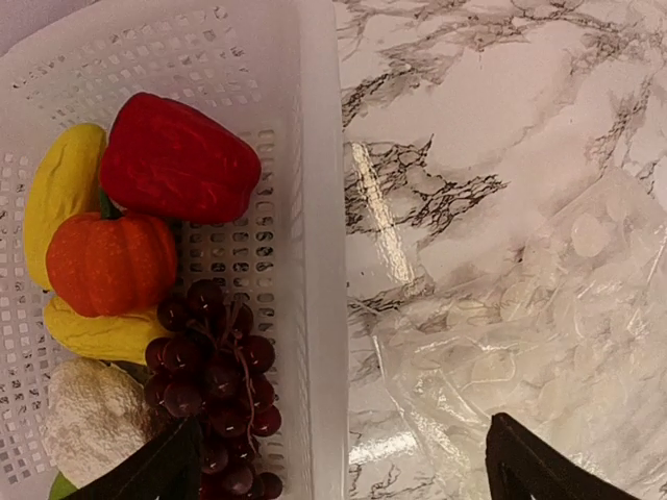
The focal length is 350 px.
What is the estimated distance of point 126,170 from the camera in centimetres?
15.4

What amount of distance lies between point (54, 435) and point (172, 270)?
0.147 m

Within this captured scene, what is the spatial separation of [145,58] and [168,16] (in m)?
0.035

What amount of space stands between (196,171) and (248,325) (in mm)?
84

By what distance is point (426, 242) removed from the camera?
0.214m

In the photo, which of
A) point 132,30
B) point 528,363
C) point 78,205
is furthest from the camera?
point 528,363

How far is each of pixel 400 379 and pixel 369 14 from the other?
10.12 inches

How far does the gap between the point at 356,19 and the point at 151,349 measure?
10.00 inches

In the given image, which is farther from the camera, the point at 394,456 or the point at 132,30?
the point at 394,456

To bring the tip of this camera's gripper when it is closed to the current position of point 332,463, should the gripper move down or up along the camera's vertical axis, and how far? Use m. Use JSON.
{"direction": "down", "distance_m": 0.022}

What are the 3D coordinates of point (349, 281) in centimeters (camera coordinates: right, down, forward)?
(0.6, 1.5, 21.8)

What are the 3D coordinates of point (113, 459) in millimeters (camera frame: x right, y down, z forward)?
(-139, 125, 160)

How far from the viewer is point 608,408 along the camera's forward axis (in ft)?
0.666

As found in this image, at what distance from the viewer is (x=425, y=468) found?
21.5 centimetres

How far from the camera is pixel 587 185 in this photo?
204mm

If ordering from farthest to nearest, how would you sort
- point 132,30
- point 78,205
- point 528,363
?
point 528,363 > point 78,205 > point 132,30

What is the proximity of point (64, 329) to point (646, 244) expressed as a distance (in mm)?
423

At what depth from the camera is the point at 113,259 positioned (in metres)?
0.147

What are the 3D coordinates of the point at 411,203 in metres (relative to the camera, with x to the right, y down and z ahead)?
(0.044, -0.033, 0.214)

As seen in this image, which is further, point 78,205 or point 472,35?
point 472,35

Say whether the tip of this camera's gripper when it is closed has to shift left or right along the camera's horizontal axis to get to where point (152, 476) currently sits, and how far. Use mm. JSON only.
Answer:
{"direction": "left", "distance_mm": 46}

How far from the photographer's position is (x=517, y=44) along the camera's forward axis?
0.206 m

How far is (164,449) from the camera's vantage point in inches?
2.84

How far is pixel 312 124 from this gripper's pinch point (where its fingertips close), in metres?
0.101

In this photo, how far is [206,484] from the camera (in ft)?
0.533

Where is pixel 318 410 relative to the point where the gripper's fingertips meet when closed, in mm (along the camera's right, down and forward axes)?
(-8, 0, 20)
